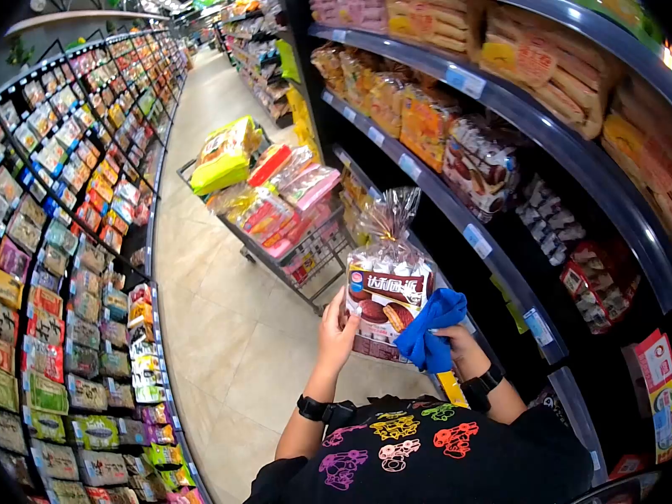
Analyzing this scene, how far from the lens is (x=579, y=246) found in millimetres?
326

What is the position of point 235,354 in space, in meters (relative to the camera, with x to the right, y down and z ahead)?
(-0.638, 0.650, 1.472)

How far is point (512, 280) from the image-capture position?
1.413 feet

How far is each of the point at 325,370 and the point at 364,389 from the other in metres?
1.039

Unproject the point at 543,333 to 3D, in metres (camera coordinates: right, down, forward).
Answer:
(0.400, 0.158, 0.362)

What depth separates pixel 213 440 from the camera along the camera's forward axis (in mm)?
1200

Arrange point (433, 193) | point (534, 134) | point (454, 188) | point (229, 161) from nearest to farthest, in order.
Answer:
1. point (534, 134)
2. point (454, 188)
3. point (433, 193)
4. point (229, 161)

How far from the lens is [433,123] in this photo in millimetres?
485

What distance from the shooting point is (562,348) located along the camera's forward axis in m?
0.330

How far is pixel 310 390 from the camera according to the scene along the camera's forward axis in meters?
0.379

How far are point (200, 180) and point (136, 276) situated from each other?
184.2cm

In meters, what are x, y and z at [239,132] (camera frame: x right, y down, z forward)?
(-0.355, -0.441, 0.835)

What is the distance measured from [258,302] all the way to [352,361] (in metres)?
0.715

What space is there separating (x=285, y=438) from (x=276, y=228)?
0.669 m

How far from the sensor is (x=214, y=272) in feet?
5.937

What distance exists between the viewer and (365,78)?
2.148 ft

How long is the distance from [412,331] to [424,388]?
3.505 ft

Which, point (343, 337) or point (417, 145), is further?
point (417, 145)

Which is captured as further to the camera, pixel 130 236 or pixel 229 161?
pixel 130 236

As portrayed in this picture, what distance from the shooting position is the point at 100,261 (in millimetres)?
1281

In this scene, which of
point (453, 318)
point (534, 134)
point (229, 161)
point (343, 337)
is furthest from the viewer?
point (229, 161)

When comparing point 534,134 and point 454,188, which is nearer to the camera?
point 534,134

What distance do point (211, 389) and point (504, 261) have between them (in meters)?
1.696
